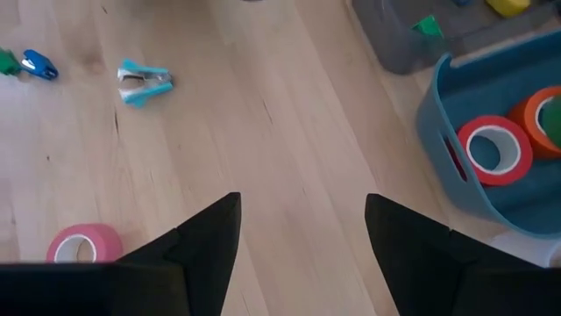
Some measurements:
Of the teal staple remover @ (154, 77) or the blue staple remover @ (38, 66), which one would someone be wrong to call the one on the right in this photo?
the blue staple remover
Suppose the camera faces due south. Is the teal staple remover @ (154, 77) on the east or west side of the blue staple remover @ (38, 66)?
west
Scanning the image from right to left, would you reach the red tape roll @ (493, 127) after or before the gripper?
before
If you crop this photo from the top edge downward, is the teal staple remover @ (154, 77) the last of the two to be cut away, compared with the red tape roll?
no
